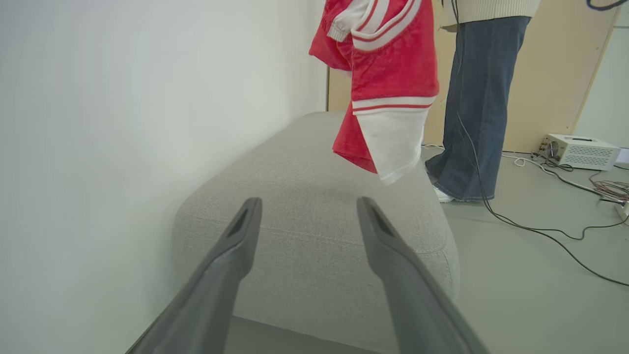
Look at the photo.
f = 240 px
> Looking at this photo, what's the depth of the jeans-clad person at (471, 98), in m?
0.827
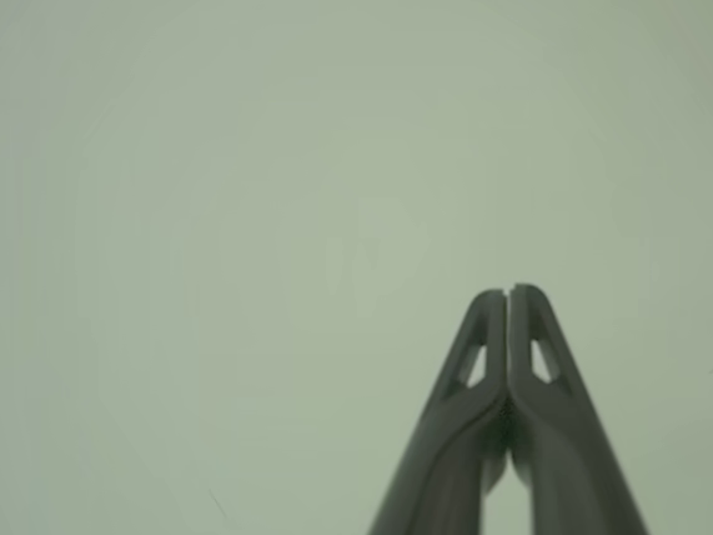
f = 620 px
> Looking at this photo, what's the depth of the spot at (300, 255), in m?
0.593
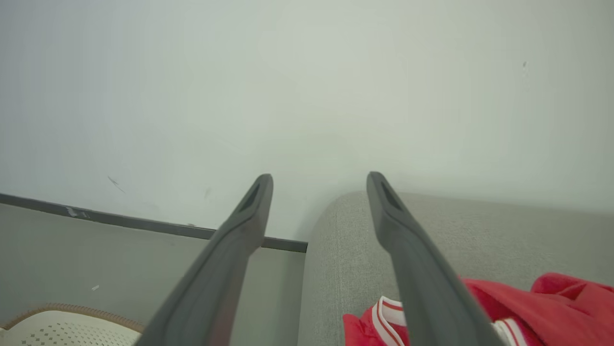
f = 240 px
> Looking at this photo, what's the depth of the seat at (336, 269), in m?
0.304
